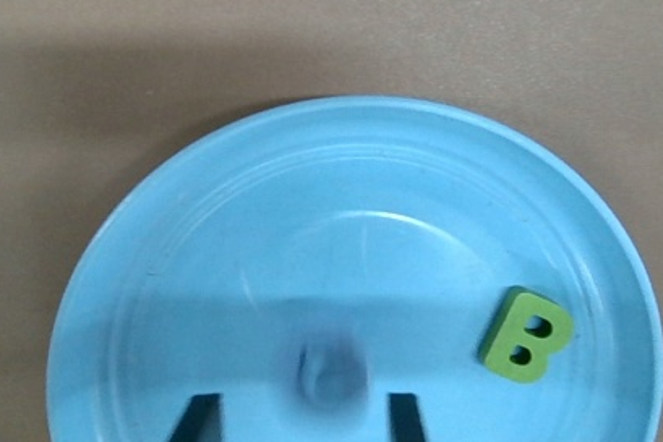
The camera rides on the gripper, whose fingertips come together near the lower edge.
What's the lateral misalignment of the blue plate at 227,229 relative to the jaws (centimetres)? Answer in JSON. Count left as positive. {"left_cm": 2.6}
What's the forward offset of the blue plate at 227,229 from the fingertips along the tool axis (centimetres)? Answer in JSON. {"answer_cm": 4.3}
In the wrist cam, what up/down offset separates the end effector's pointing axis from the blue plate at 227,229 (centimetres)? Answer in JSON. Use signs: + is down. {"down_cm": -4.5}
